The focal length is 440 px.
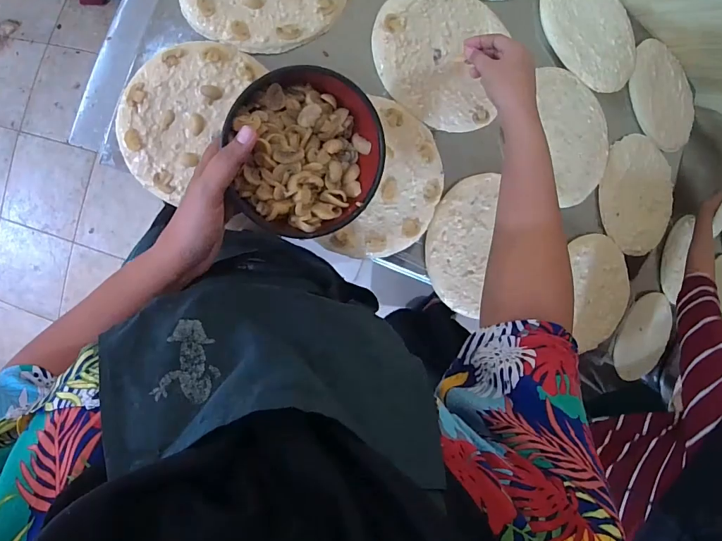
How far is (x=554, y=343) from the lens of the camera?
0.331 m

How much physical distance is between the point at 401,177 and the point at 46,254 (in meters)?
1.180

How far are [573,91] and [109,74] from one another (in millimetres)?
644

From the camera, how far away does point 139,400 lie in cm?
19.2

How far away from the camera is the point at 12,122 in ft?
3.195

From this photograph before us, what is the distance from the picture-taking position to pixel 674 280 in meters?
0.778

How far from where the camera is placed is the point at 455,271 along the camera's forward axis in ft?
1.903

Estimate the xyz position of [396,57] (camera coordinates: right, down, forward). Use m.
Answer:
(0.054, -0.261, 0.489)

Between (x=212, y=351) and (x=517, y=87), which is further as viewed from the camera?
(x=517, y=87)

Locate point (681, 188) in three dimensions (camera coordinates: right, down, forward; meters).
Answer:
(0.702, -0.188, 0.732)

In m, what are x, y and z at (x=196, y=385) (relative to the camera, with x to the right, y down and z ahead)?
(-0.085, 0.060, 0.210)

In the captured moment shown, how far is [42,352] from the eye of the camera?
264 millimetres

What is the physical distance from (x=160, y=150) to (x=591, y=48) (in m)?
0.637

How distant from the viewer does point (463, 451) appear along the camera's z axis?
22.5cm

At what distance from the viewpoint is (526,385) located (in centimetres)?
29.1

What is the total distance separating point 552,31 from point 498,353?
0.492 m

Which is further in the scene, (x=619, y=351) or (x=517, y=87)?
(x=619, y=351)

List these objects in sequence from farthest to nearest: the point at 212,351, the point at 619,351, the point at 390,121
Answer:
the point at 619,351
the point at 390,121
the point at 212,351

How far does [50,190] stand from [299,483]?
1331 mm

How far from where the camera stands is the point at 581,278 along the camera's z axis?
2.112 feet

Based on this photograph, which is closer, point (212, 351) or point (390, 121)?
point (212, 351)

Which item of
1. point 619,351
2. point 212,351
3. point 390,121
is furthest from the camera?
point 619,351

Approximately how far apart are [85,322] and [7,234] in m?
1.203
